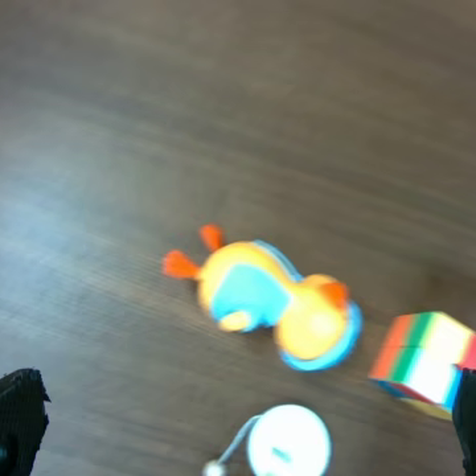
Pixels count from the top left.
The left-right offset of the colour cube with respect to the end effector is 10.7 cm to the right.
